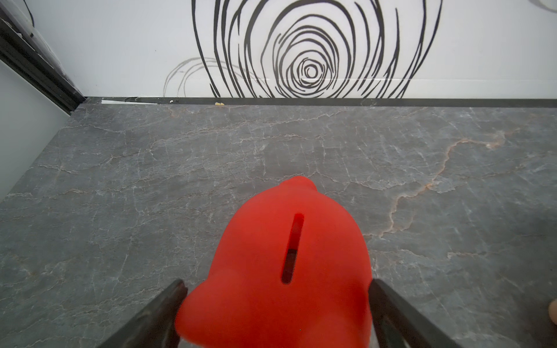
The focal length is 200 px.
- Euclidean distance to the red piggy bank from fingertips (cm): 1
